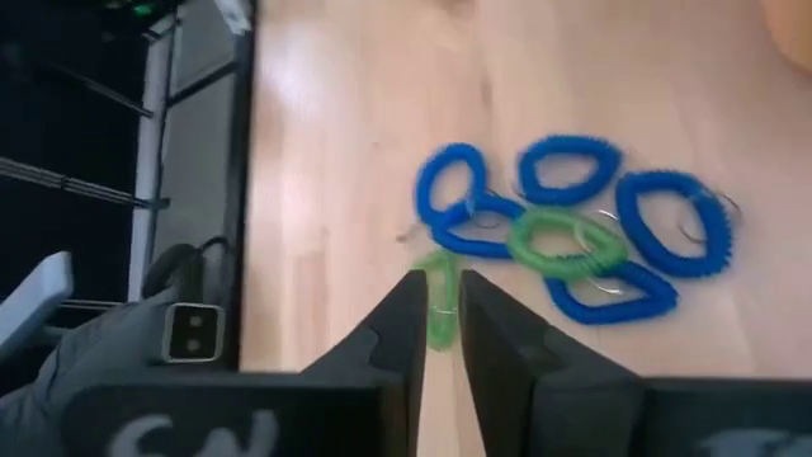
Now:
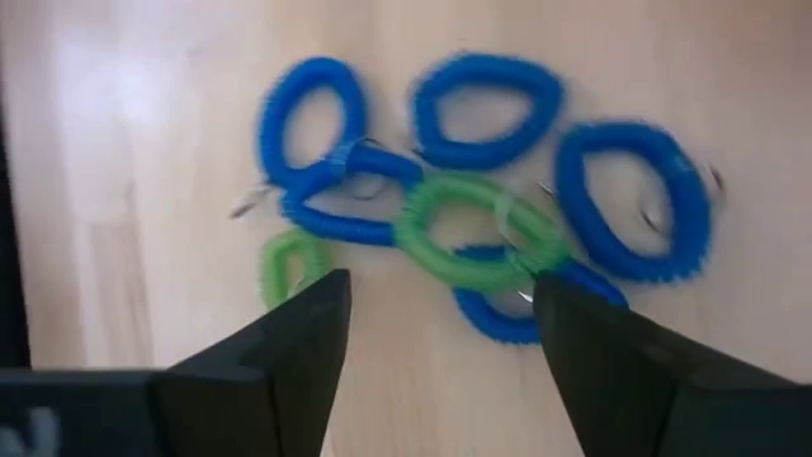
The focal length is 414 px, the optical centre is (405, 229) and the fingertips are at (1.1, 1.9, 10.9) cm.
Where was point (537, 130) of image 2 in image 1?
[604, 179]
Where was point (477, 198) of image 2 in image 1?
[562, 222]
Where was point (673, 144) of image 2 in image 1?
[698, 183]
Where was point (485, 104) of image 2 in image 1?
[567, 165]
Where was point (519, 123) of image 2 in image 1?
[591, 175]
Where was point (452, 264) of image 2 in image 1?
[545, 263]
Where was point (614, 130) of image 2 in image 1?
[655, 175]
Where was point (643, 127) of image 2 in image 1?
[674, 172]
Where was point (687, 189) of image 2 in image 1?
[711, 212]
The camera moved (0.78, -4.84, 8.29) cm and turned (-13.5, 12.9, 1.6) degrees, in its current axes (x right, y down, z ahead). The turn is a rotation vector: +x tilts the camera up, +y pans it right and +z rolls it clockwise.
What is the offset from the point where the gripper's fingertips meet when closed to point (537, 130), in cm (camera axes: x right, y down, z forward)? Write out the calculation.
Same point in image 1: (604, 179)
Lens distortion: small
With the camera's turn undone = (604, 179) rotated by (13.5, -12.9, -1.6) degrees = (504, 79)
Shift in y = 79 − 130 = -51 px
Pixels from centre = 79 − 229 = -150 px
Depth = (focal length × move down − pixels from centre × move ahead) ÷ shift = (414 × (-4.84) − (-150) × 8.29) ÷ (-51) = (-2003.76 − (-1243.5)) ÷ (-51) = -760.26 ÷ (-51) = 14.9 cm
Right of the camera = (x − centre x) × depth ÷ focal length = (537 − 405) × 14.9 ÷ 414 = 4.8 cm
Down from the camera = (y − centre y) × depth ÷ focal length = (130 − 229) × 14.9 ÷ 414 = -3.6 cm
From the fingertips = (right, down, depth) − fingertips = (4.8, -3.6, 14.9) − (1.1, 1.9, 10.9) = (3.7, -5.5, 4.0) cm
Between the fingers? no
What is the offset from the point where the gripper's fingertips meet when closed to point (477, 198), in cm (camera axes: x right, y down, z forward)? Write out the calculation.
Same point in image 1: (562, 222)
Lens distortion: small
With the camera's turn undone = (562, 222) rotated by (13.5, -12.9, -1.6) degrees = (464, 122)
Shift in y = 122 − 198 = -76 px
Pixels from centre = 122 − 229 = -107 px
Depth = (focal length × move down − pixels from centre × move ahead) ÷ shift = (414 × (-4.84) − (-107) × 8.29) ÷ (-76) = (-2003.76 − (-887.03)) ÷ (-76) = -1116.73 ÷ (-76) = 14.7 cm
Right of the camera = (x − centre x) × depth ÷ focal length = (477 − 405) × 14.7 ÷ 414 = 2.6 cm
Down from the camera = (y − centre y) × depth ÷ focal length = (198 − 229) × 14.7 ÷ 414 = -1.1 cm
From the fingertips = (right, down, depth) − fingertips = (2.6, -1.1, 14.7) − (1.1, 1.9, 10.9) = (1.5, -3.0, 3.8) cm
Between the fingers? no
